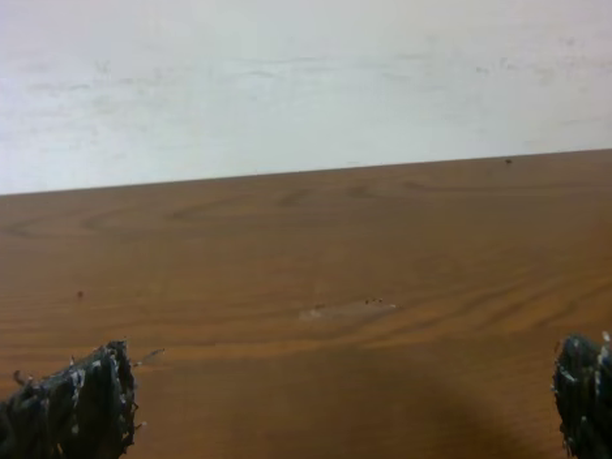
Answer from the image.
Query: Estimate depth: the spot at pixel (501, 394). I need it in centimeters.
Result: Depth: 25.8 centimeters.
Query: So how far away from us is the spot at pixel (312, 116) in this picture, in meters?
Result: Somewhere near 0.571 meters.
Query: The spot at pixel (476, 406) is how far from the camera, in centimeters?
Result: Depth: 25.4 centimeters.
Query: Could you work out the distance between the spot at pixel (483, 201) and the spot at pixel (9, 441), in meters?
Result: That's roughly 0.490 meters.
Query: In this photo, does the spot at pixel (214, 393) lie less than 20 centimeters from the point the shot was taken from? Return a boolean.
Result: False
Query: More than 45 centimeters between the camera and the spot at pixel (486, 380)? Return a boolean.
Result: False
